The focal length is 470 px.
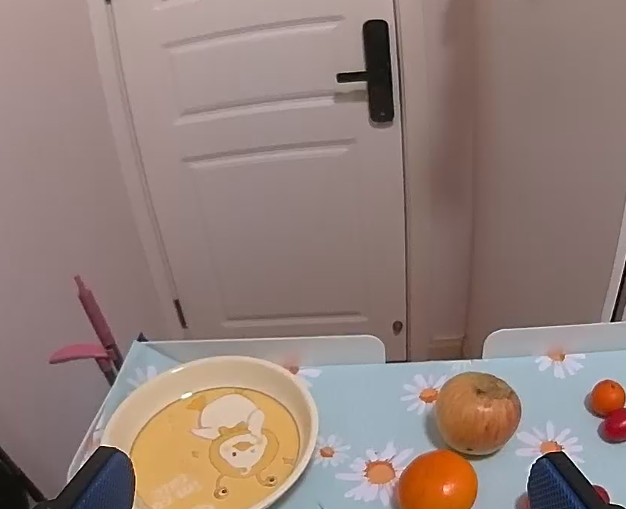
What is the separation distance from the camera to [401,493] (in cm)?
29.8

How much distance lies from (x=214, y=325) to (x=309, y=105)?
0.792m

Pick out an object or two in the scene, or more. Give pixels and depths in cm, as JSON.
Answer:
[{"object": "yellow plate", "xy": [156, 386], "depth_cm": 43.8}, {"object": "white door", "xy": [262, 120], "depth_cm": 122.3}, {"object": "big apple", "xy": [478, 414], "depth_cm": 32.4}]

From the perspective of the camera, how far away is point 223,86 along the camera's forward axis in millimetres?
1185

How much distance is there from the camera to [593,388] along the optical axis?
37.3 centimetres

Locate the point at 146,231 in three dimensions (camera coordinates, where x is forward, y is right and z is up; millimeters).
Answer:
(1387, -514, 80)

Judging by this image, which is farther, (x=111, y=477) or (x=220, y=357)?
(x=220, y=357)

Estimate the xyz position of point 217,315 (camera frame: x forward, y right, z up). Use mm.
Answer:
(1530, -321, -200)

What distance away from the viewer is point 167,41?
3.714ft

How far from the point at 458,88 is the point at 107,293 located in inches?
42.53

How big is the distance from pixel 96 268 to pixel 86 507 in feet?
3.914

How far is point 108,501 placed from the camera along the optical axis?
0.088 metres

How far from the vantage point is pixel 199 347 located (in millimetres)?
482

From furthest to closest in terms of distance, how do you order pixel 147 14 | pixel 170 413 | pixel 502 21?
pixel 147 14 → pixel 502 21 → pixel 170 413

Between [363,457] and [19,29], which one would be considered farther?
[19,29]

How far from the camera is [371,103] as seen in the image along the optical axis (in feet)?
3.807

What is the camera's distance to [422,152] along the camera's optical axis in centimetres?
121.9

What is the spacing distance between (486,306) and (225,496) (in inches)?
39.39
